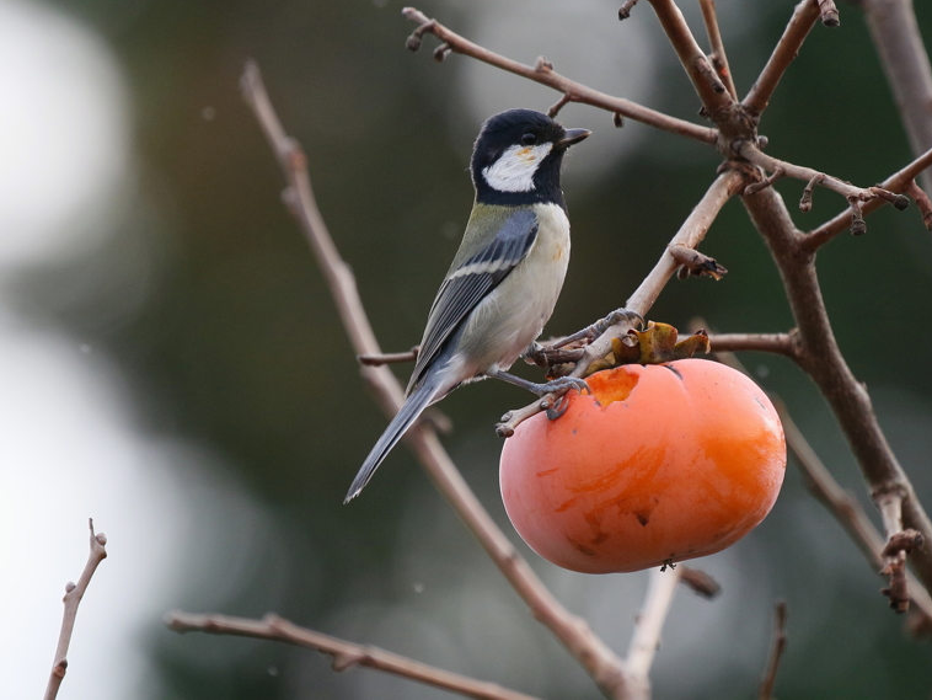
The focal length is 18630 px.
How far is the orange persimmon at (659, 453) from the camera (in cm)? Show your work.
Edges: (498, 466), (786, 466)
True span: about 7.8 cm
Apparent span = 786 - 498 = 288 px
Distance from the camera = focal length * true span / apparent span = 18630 * 7.8 / 288 = 504.6 cm
